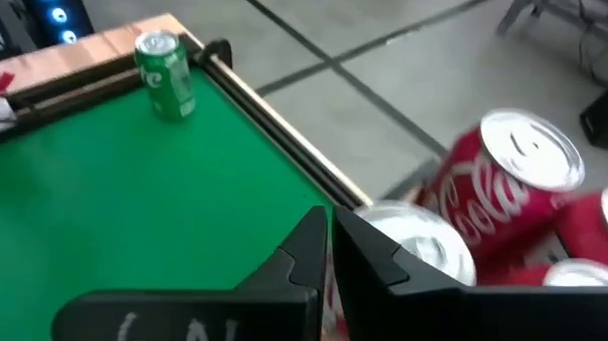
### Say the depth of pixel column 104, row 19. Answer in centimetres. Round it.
It's about 197 centimetres away.

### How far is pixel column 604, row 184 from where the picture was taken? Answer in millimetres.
Around 1630 millimetres.

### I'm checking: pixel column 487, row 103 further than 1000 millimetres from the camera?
yes

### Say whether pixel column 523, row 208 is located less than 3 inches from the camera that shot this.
no

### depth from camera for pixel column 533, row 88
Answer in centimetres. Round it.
Approximately 203 centimetres.

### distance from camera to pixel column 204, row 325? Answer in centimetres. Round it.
I'd estimate 3 centimetres.

